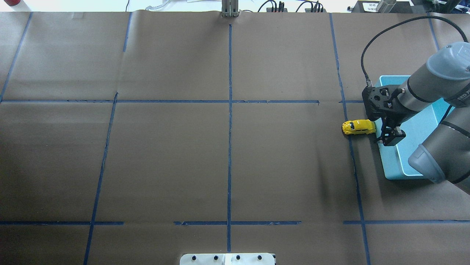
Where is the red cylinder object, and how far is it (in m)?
(10, 2), 1.171 m
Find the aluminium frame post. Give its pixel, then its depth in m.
(230, 8), 0.993 m
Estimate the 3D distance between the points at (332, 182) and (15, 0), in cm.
155.8
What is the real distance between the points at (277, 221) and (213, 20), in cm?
78.7
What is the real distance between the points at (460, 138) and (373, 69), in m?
0.525
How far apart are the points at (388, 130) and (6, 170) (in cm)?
113.0
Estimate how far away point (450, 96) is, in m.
0.502
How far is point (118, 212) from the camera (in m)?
0.761
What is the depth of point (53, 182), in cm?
79.1
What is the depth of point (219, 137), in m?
0.853
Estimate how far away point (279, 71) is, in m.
0.942
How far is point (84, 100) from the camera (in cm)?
89.4
